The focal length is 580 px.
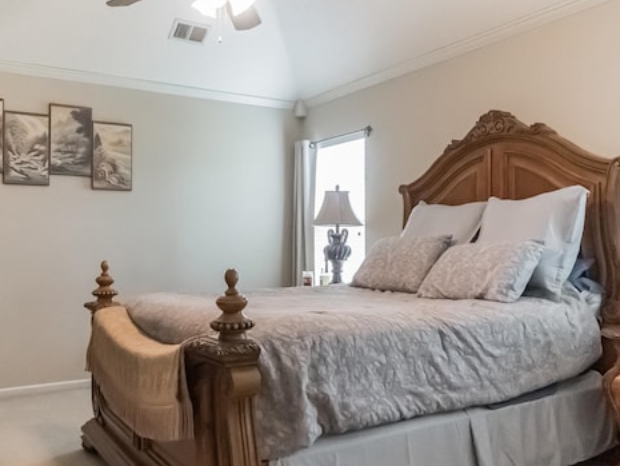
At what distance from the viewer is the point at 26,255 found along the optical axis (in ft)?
14.2

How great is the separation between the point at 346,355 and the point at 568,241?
1629 mm

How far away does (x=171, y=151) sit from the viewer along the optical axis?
5.02 metres

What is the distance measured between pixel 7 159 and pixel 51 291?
107cm

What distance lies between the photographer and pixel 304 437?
1890 millimetres

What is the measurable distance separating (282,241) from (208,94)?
5.06 ft

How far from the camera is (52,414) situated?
3.76 m

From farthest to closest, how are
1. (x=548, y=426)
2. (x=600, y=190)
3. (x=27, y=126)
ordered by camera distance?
(x=27, y=126)
(x=600, y=190)
(x=548, y=426)

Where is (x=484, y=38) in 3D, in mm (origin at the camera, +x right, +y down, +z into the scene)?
(1161, -1299, 3939)

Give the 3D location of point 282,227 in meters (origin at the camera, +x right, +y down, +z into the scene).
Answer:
(-0.28, -0.05, 5.62)

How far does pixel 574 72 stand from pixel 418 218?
1.28m

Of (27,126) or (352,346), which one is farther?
(27,126)

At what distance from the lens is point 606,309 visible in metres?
3.11

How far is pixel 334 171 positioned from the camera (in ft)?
17.7

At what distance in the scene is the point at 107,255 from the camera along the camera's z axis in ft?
15.3

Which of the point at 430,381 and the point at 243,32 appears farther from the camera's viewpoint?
the point at 243,32

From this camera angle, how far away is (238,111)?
539 cm

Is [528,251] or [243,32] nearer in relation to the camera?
[528,251]

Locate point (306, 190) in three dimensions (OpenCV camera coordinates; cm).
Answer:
(-4, -40, 548)

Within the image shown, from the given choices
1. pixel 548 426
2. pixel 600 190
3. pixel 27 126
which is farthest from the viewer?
pixel 27 126

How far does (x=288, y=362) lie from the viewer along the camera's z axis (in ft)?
6.23

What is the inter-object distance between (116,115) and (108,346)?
275 centimetres

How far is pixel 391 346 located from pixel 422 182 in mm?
2356
